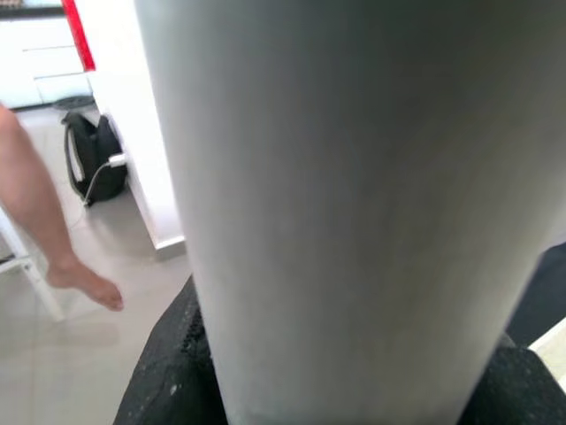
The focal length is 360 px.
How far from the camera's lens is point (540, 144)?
0.139ft

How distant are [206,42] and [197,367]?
0.168 feet

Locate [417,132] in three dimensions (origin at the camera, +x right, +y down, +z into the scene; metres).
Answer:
(0.016, -0.009, 0.041)

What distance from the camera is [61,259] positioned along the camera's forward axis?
918 millimetres

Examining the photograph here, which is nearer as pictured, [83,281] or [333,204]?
[333,204]

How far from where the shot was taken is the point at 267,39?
0.133ft

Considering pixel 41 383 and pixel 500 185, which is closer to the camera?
pixel 500 185

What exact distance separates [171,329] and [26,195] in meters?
0.98

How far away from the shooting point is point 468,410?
66 mm

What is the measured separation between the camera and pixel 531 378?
0.06 meters

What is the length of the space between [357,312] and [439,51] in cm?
3.6

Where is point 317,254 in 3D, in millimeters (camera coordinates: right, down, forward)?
(5, 6, 50)

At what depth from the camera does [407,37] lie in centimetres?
3.8

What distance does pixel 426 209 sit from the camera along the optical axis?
4.5 centimetres

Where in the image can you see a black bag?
(93, 168)

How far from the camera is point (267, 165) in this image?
0.153 feet

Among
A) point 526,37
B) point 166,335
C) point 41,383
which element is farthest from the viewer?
point 41,383
